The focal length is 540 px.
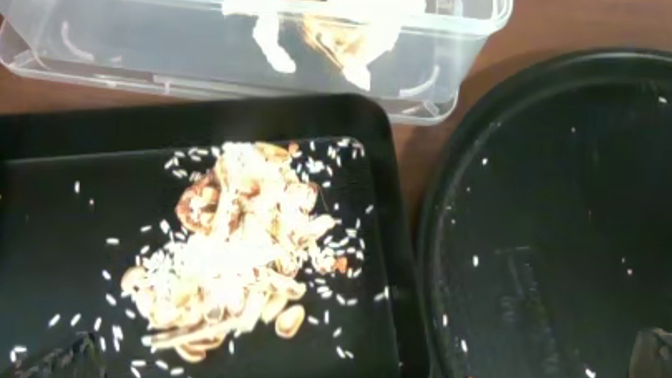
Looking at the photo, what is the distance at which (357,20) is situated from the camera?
0.29 metres

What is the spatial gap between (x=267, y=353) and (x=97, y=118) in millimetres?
171

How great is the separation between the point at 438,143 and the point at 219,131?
5.84 inches

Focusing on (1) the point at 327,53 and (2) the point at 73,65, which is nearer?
(1) the point at 327,53

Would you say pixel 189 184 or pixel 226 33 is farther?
pixel 189 184

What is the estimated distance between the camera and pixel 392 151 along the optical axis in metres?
0.33

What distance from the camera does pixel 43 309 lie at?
0.31m

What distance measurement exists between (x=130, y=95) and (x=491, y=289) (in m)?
0.27

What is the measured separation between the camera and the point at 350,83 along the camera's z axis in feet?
1.19

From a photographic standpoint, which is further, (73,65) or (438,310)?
(73,65)

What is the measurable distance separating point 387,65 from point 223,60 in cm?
10.6

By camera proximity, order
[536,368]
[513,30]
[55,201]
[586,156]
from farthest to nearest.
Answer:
[513,30] → [586,156] → [55,201] → [536,368]

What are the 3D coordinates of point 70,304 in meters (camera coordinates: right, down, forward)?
(-0.149, 0.065, 0.315)

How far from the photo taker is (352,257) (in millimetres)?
334

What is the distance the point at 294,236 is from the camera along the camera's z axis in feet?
1.09

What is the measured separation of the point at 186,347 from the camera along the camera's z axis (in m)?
0.31

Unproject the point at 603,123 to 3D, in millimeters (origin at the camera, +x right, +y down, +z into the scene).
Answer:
(197, -48, 384)

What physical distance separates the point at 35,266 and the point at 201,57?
0.518 feet

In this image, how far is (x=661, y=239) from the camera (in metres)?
0.35

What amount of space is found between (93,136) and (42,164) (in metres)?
0.04

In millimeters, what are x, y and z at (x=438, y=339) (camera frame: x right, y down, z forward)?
(60, 87, 312)

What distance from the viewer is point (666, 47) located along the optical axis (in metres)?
0.42

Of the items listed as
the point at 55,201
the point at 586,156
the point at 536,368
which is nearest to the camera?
the point at 536,368
